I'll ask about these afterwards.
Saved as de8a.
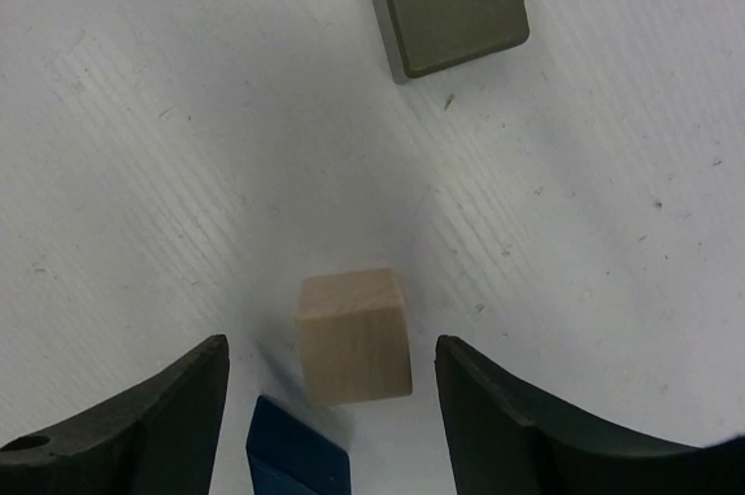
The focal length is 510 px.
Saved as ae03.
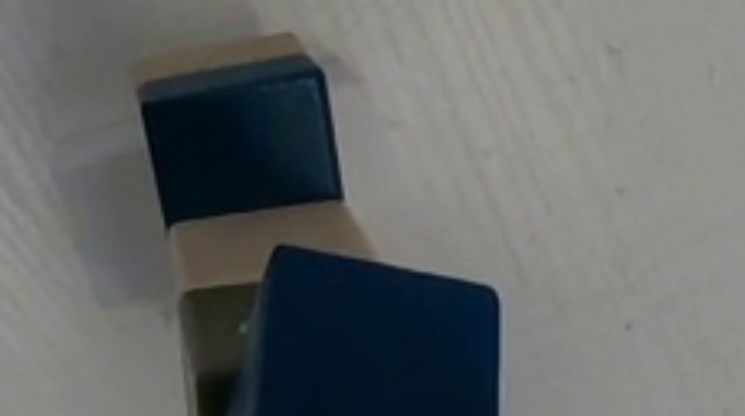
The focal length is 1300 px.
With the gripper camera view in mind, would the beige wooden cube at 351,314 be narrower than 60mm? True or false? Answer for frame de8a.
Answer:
true
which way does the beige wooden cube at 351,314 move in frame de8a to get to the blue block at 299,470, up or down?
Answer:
down
